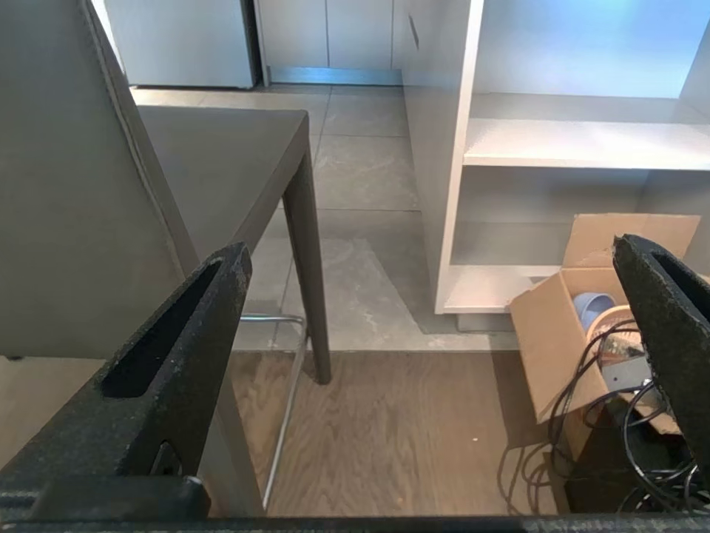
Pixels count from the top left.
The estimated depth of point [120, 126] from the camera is 9.8 inches.
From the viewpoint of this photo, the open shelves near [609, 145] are 31.3 inches away.
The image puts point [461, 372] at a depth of 38.5 inches.
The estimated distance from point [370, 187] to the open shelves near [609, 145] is 35.3 inches.
